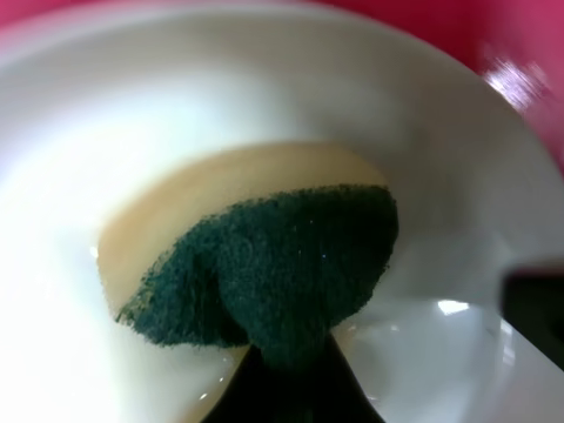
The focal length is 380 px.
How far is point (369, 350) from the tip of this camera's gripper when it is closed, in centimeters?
2.6

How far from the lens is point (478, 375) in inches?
4.67

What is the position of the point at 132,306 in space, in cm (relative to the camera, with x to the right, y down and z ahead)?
(-3.2, 2.0, 8.4)

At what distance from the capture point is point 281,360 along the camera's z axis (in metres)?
0.076

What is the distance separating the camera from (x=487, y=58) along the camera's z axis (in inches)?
3.81

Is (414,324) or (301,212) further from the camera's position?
(414,324)

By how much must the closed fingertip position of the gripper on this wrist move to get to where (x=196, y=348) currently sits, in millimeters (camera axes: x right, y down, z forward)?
(-24, 0, -1)

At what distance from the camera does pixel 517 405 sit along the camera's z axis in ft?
0.418

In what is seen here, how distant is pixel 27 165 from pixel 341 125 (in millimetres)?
64

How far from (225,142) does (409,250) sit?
0.184ft

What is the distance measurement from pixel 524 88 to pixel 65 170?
11.5 centimetres

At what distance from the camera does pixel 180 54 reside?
0.242ft

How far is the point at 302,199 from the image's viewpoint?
0.079 metres

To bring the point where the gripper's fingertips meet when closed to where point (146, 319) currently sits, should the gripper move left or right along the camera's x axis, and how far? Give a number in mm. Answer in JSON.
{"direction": "left", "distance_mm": 32}

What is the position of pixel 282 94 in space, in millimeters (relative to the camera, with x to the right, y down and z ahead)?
(0, -25, 81)

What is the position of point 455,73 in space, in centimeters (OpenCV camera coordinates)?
(4.3, -3.4, 9.2)

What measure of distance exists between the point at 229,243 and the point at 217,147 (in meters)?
0.021

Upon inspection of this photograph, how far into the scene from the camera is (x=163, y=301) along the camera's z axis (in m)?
0.082

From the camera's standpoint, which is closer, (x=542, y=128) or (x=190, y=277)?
(x=190, y=277)

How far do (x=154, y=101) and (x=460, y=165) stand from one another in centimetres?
7.3

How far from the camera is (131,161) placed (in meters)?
0.078

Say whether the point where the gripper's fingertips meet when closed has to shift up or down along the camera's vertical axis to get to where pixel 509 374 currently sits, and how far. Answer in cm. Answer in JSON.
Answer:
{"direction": "down", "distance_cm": 2.0}

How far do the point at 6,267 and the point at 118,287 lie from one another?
2.1 centimetres

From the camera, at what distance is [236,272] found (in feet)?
0.254
